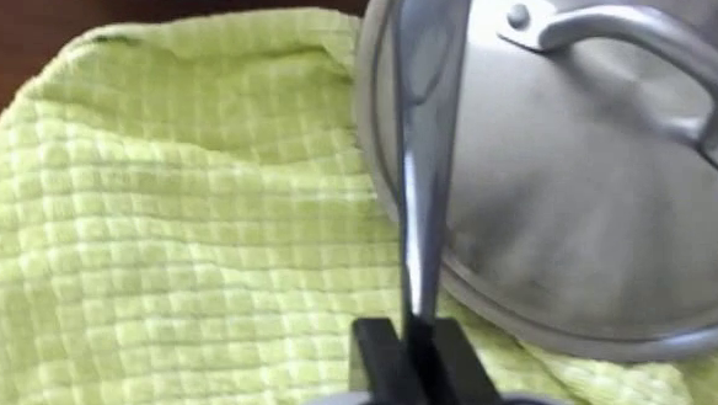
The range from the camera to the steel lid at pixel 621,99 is 345 mm.
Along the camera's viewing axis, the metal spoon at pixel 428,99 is 162 mm out.
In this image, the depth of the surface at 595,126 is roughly 343 mm.
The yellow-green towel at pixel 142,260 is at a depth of 304 mm.
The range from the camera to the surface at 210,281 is 313 mm.
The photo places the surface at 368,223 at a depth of 338 mm.
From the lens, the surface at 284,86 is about 344 mm away.
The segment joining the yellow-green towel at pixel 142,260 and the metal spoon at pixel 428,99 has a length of 170 mm.
